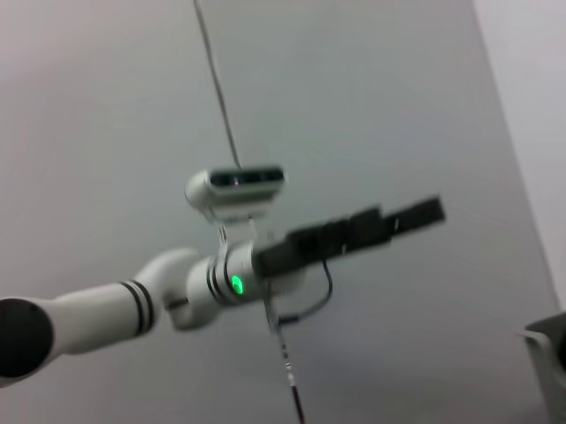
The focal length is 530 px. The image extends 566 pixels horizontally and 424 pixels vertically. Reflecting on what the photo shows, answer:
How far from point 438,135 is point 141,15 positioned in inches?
17.96

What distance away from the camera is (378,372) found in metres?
0.736

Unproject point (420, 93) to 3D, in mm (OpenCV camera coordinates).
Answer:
(192, -177, 788)

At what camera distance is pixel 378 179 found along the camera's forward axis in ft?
2.518

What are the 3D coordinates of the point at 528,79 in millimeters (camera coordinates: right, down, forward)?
(325, -182, 735)

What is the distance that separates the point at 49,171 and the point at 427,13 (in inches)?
22.98

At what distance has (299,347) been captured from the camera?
73.0cm

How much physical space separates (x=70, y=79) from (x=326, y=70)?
0.357m

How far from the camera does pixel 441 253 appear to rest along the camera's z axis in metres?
0.765

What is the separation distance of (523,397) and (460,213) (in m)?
0.269

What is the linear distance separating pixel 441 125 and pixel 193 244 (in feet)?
1.300

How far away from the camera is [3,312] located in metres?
0.404

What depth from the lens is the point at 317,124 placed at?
0.768m

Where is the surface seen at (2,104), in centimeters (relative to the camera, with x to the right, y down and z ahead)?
(-38.7, -14.7, 73.1)

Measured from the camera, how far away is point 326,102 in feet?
2.532

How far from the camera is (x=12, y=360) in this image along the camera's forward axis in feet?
1.314

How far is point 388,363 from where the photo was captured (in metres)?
0.739

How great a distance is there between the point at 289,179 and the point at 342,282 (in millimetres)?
162
